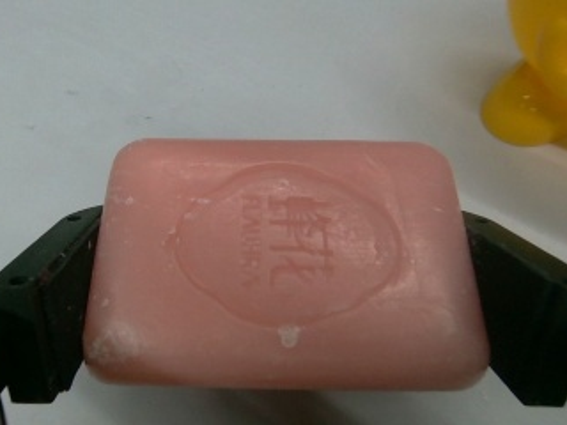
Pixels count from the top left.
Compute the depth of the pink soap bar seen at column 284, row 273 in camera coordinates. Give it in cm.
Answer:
7.2 cm
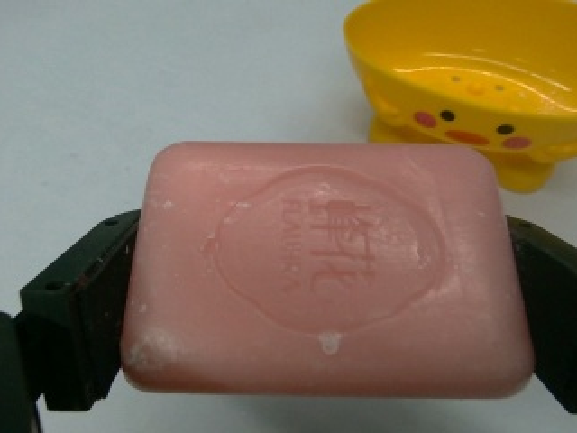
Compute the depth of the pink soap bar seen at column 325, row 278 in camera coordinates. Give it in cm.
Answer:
7.2 cm
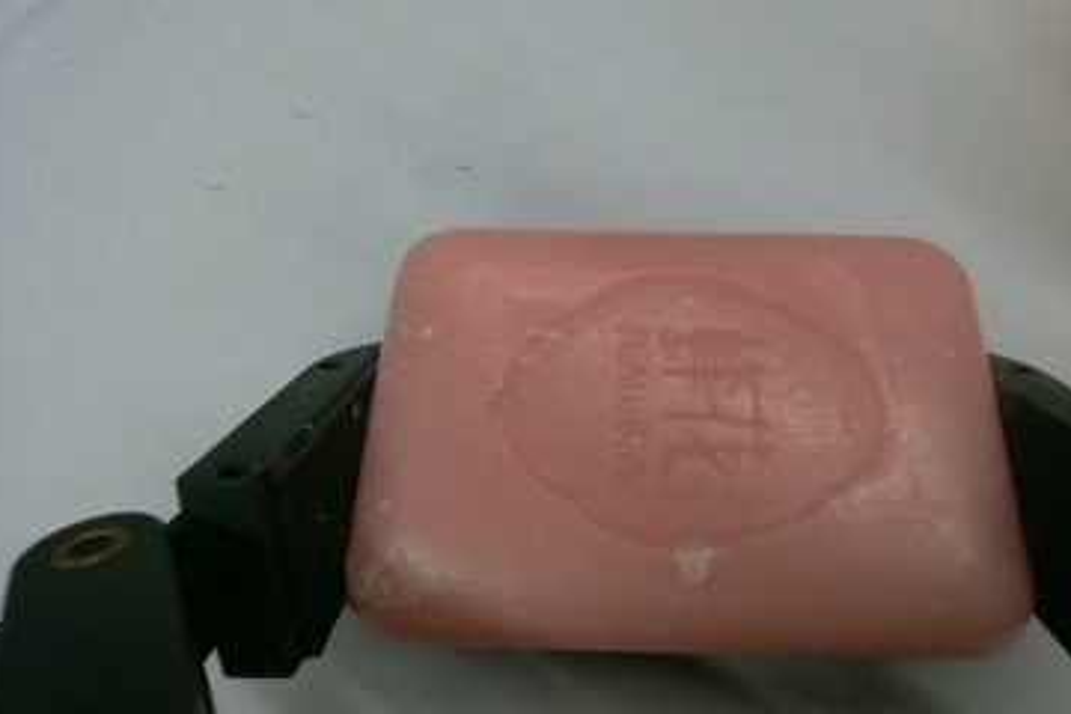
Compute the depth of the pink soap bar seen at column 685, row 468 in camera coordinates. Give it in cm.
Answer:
6.8 cm
